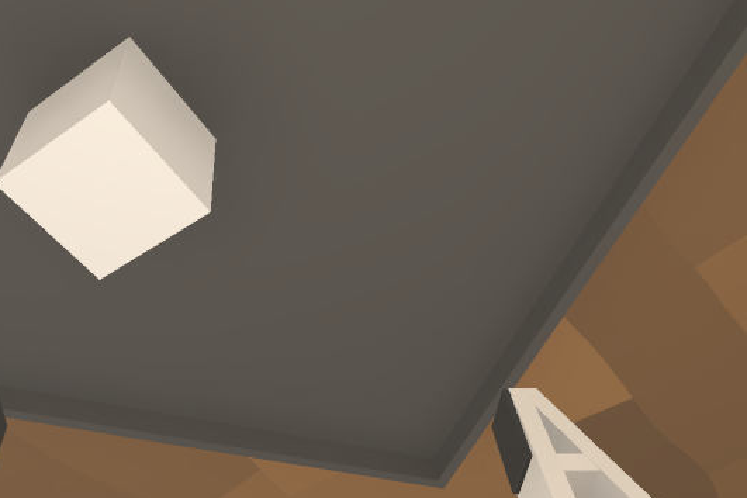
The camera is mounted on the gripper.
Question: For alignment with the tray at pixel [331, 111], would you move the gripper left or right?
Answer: right

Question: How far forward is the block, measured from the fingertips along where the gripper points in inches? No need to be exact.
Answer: 2

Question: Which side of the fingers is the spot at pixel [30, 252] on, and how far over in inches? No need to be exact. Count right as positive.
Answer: -3

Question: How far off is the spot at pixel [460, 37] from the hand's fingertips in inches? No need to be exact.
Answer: 4

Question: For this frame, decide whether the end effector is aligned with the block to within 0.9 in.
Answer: No

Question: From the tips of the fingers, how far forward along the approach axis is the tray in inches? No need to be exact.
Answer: 4

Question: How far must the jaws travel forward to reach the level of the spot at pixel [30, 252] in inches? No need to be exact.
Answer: 4

